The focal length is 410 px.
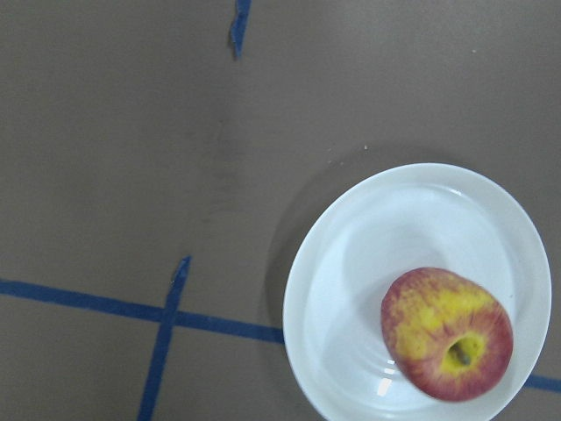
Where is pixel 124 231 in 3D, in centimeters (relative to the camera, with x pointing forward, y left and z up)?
(24.6, 9.4, -1.1)

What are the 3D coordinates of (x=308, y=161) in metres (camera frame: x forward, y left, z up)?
(0.260, -0.018, 0.033)

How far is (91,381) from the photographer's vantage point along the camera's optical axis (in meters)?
0.245

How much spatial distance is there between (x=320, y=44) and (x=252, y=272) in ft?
0.494

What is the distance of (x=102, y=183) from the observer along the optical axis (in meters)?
0.243

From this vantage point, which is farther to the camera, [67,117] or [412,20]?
[412,20]

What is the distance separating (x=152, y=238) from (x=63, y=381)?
10.1 cm

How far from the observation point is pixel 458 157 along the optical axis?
27.3cm

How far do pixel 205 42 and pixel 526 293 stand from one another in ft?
0.877

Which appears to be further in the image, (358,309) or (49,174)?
(358,309)

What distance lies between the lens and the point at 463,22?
0.892ft

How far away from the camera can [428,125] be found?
0.270 m

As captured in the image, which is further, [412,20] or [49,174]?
[412,20]

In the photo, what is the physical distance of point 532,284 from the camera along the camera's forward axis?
10.90 inches

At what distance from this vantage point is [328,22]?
25.9 cm

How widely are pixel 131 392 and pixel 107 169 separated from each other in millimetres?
136

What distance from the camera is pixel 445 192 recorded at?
0.266 meters

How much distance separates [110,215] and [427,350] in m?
0.205

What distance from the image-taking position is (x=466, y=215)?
0.270 meters

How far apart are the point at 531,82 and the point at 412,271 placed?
0.155 metres

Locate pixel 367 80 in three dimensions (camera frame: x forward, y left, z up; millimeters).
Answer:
(263, -56, 86)
